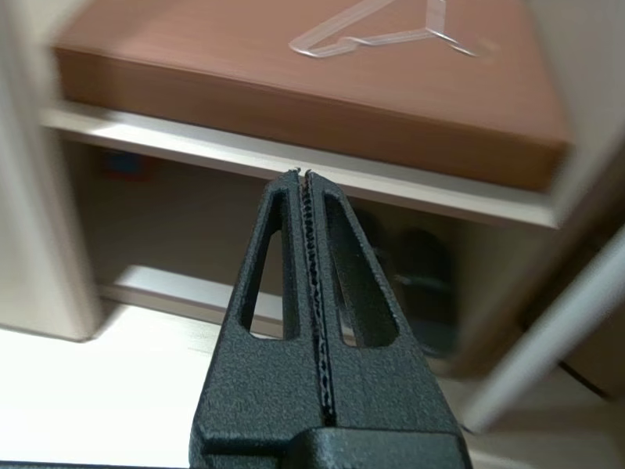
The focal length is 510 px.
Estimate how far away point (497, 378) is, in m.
0.777
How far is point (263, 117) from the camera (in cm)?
68.9
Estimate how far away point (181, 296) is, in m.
0.974
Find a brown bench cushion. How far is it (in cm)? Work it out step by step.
Pixel: (172, 49)
Endpoints: (86, 6), (558, 98)
Size in pixels = sqrt((558 - 86)^2 + (98 - 6)^2) = 481 px
Real size: about 68.2 cm
Distance from the camera = focal length * real size / size in pixels = 510 * 68.2 / 481 = 72.3 cm
